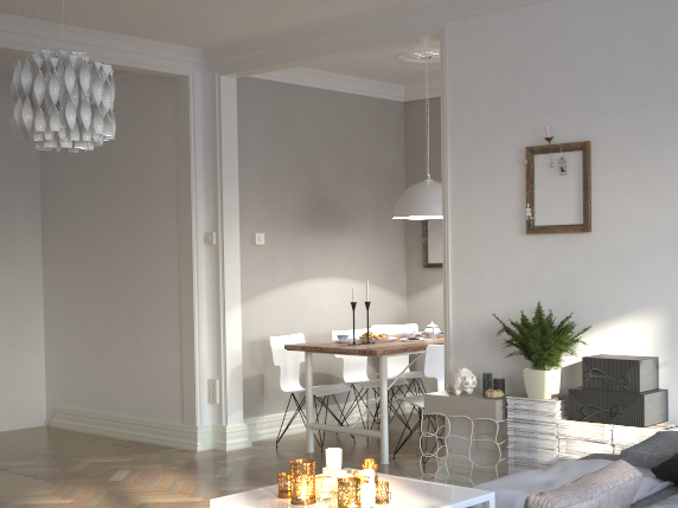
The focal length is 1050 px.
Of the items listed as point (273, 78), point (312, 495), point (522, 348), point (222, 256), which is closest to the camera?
point (312, 495)

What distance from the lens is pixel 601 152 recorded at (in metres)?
5.31

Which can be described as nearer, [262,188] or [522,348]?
[522,348]

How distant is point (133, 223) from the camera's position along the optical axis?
7924 mm

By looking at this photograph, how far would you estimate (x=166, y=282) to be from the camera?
25.1ft

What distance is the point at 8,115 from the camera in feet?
28.3

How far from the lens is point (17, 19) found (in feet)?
21.1

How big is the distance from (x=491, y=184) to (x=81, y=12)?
2.60 metres

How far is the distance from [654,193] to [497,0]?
142 centimetres

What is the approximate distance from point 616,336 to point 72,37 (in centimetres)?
383

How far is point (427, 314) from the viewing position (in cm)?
888

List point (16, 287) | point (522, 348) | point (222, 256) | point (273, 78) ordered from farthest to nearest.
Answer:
point (16, 287) > point (273, 78) > point (222, 256) > point (522, 348)

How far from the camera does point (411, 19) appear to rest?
6.14 metres

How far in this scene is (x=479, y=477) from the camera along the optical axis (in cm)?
582

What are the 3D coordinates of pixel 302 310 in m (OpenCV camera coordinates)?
(-0.28, 0.44, 8.16)

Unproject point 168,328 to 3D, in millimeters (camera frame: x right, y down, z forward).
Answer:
(-1214, 538, 7635)

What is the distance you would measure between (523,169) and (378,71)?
2859 millimetres

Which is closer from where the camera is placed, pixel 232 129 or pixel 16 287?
pixel 232 129

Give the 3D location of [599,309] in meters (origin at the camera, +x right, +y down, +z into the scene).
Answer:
(1.34, 0.29, 5.32)

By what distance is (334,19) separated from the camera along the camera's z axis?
648cm

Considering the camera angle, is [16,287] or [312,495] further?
[16,287]

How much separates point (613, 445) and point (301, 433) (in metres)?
3.44

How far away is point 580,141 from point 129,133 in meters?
3.78
